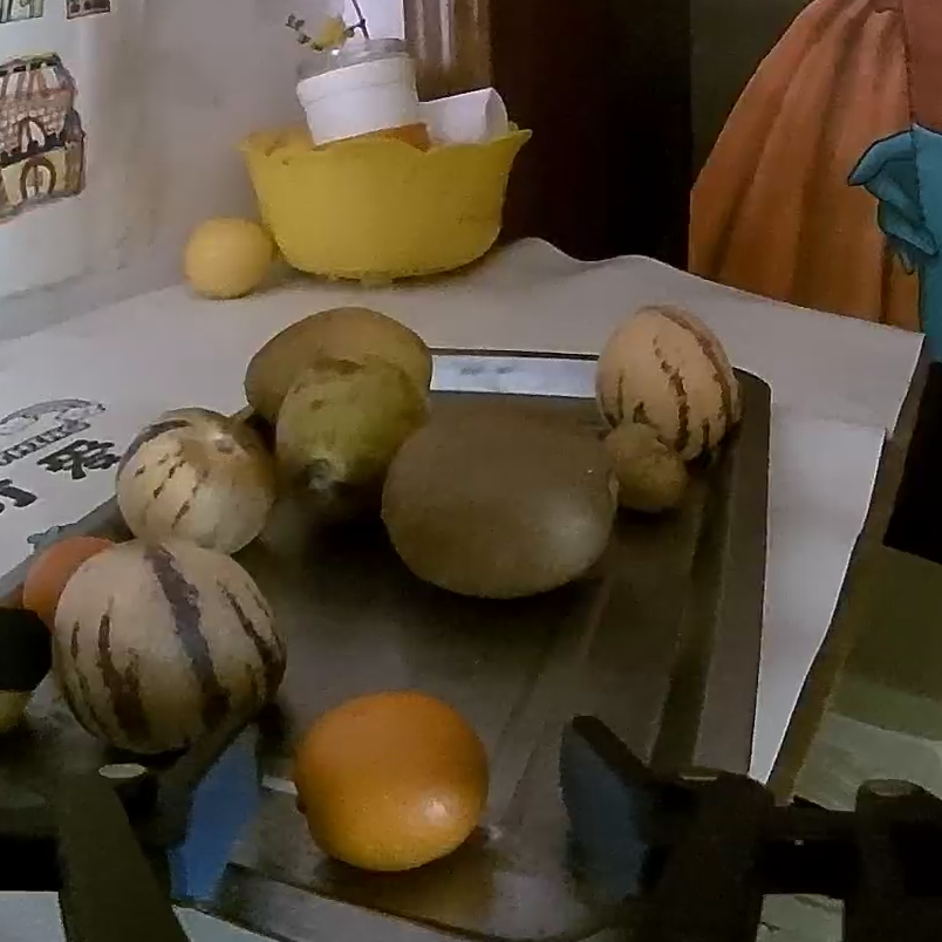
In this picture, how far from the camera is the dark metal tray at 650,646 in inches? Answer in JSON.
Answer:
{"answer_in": 8.5}
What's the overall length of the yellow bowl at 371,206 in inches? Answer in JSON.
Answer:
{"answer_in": 6.6}
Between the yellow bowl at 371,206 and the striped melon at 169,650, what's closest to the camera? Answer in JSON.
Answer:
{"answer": "striped melon"}
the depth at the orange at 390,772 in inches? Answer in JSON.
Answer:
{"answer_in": 5.8}
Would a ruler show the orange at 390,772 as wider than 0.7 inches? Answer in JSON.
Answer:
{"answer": true}
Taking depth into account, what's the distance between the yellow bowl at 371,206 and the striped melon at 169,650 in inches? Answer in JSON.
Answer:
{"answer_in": 16.9}
